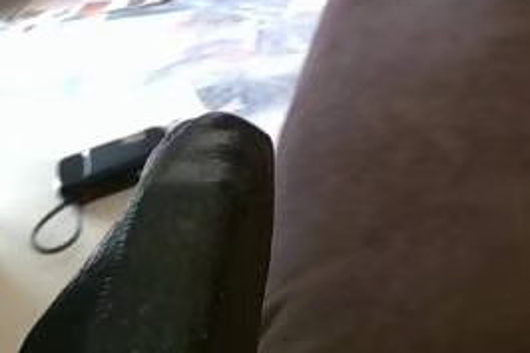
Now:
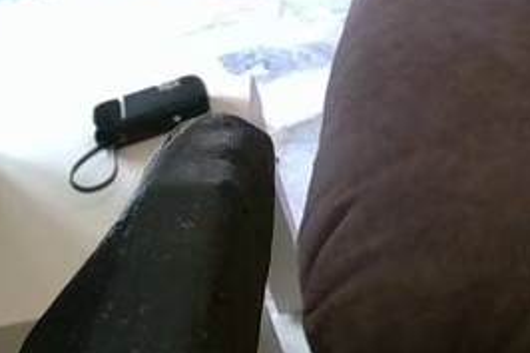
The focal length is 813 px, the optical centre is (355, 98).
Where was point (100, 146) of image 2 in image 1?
[64, 203]
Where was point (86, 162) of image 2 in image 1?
[49, 221]
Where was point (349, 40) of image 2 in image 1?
[295, 115]
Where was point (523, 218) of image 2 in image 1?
[446, 328]
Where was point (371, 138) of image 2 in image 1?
[304, 233]
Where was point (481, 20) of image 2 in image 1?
[420, 101]
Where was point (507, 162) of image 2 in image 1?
[433, 266]
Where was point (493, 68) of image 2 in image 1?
[427, 158]
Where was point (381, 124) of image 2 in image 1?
[315, 218]
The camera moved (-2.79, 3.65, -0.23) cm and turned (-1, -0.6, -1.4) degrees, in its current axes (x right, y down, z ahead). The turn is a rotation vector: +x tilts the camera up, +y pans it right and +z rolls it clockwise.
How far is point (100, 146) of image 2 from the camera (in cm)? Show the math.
In image 1: (64, 203)
Lens distortion: small
Corrected for the turn = (64, 203) rotated by (1, 0.6, 1.4) degrees = (72, 181)
Shift in y = 181 − 146 = 35 px
Pixels from centre = 181 − 98 = 83 px
Depth = (focal length × move down − pixels from centre × move ahead) ÷ shift = (813 × 3.65 − 83 × (-0.23)) ÷ 35 = (2967.45 − (-19.09)) ÷ 35 = 2986.54 ÷ 35 = 85.3 cm
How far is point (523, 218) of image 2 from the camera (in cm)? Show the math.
In image 1: (446, 328)
Lens distortion: small
Corrected for the turn = (446, 328) rotated by (1, 0.6, 1.4) degrees = (449, 315)
Shift in y = 315 − 218 = 97 px
Pixels from centre = 315 − 98 = 217 px
Depth = (focal length × move down − pixels from centre × move ahead) ÷ shift = (813 × 3.65 − 217 × (-0.23)) ÷ 97 = (2967.45 − (-49.91)) ÷ 97 = 3017.36 ÷ 97 = 31.1 cm
